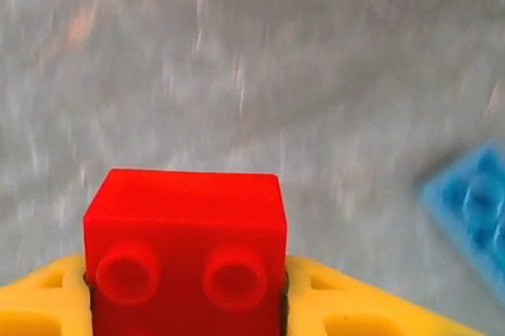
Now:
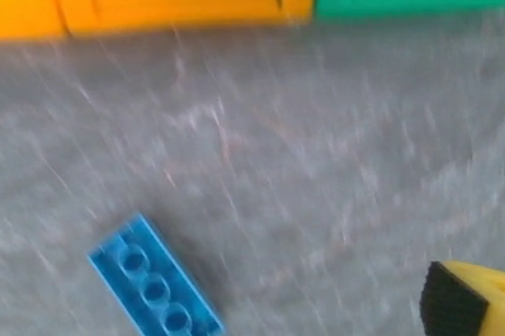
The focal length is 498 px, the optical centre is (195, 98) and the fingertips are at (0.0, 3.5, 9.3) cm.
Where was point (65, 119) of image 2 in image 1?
[359, 33]
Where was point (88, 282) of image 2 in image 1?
[397, 223]
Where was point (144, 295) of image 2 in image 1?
[498, 241]
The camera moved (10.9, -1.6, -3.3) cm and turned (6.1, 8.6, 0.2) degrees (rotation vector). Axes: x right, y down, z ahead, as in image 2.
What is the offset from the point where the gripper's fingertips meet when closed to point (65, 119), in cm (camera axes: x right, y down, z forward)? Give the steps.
Same point in image 1: (359, 33)
Lens distortion: small
Without the rotation = (359, 33) rotated by (-6.1, -8.6, -0.2) degrees = (278, 87)
Parallax in x = 278 − 65 = 213 px
Pixels from centre = 278 − 195 = 83 px
Depth = (focal length × move right − pixels from centre × move ahead) ÷ parallax = (498 × 10.9 − 83 × (-3.3)) ÷ 213 = (5428.2 − (-273.9)) ÷ 213 = 5702.1 ÷ 213 = 26.8 cm
Right of the camera = (x − centre x) × depth ÷ focal length = (65 − 195) × 26.8 ÷ 498 = -7.0 cm
Down from the camera = (y − centre y) × depth ÷ focal length = (119 − 98) × 26.8 ÷ 498 = 1.1 cm
From the fingertips = (right, down, depth) − fingertips = (-7.0, 1.1, 26.8) − (0.0, 3.5, 9.3) = (-7.0, -2.4, 17.5) cm
If I closed now, would that point be between the fingertips? no
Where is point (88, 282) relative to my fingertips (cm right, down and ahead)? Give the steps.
Same point in image 1: (397, 223)
Lens distortion: small
Without the rotation = (397, 223) rotated by (-6.1, -8.6, -0.2) degrees = (320, 273)
Parallax in x = 320 − 88 = 232 px
Pixels from centre = 320 − 195 = 125 px
Depth = (focal length × move right − pixels from centre × move ahead) ÷ parallax = (498 × 10.9 − 125 × (-3.3)) ÷ 232 = (5428.2 − (-412.5)) ÷ 232 = 5840.7 ÷ 232 = 25.2 cm
Right of the camera = (x − centre x) × depth ÷ focal length = (88 − 195) × 25.2 ÷ 498 = -5.4 cm
Down from the camera = (y − centre y) × depth ÷ focal length = (282 − 98) × 25.2 ÷ 498 = 9.3 cm
From the fingertips = (right, down, depth) − fingertips = (-5.4, 9.3, 25.2) − (0.0, 3.5, 9.3) = (-5.4, 5.8, 15.9) cm
If I closed now, would that point be between the fingertips? no
